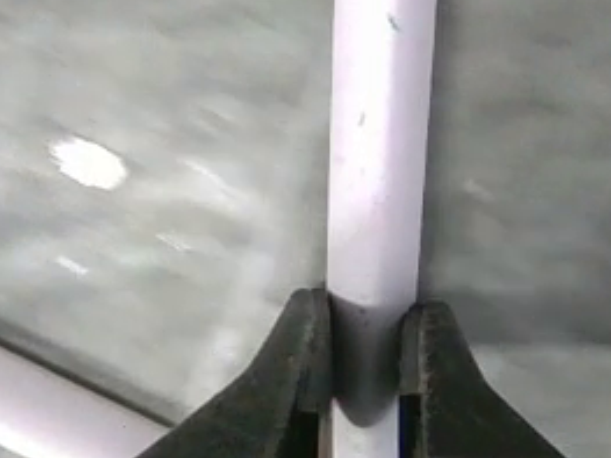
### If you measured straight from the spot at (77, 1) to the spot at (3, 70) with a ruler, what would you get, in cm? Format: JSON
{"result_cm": 1.6}

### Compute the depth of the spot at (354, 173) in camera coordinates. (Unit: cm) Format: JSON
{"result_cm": 13.4}

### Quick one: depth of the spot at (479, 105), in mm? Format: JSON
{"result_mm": 135}

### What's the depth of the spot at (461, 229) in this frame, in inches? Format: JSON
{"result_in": 5.7}

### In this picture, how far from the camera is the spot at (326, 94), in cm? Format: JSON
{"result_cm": 13.8}

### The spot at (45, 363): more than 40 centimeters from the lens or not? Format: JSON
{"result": false}

